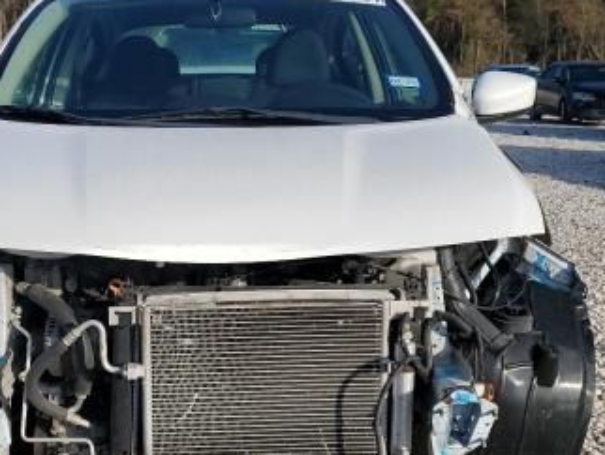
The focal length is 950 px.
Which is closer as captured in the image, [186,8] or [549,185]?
[186,8]

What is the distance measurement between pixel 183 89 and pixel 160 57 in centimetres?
22

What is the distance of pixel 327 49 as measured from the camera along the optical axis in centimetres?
387

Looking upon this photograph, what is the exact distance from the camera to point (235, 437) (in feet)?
7.98

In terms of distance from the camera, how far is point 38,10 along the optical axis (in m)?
4.04

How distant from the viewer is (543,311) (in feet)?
9.31

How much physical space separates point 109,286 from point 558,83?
66.2 ft

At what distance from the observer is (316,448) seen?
2.47 m

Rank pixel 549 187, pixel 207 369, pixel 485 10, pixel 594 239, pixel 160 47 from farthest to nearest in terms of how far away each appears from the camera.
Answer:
1. pixel 485 10
2. pixel 549 187
3. pixel 594 239
4. pixel 160 47
5. pixel 207 369

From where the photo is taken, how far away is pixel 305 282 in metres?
2.51

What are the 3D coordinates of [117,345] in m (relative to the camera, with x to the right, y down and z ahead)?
(-0.48, 0.30, 2.40)

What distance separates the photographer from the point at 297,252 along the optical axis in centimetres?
236

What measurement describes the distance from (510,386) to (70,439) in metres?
1.20

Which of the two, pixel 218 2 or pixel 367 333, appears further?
pixel 218 2

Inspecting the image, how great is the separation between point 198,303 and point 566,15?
53.9 metres

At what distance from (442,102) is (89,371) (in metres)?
1.75

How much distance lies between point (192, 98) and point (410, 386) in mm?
1463

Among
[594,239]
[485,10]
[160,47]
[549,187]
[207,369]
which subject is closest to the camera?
[207,369]

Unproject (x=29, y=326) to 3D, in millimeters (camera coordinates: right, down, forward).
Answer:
(-779, 280, 2638)

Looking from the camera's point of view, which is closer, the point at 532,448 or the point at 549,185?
the point at 532,448

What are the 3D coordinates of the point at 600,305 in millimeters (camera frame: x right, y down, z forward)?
(1836, 490, 6035)

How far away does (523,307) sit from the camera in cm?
279

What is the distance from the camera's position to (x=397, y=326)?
2.53 meters
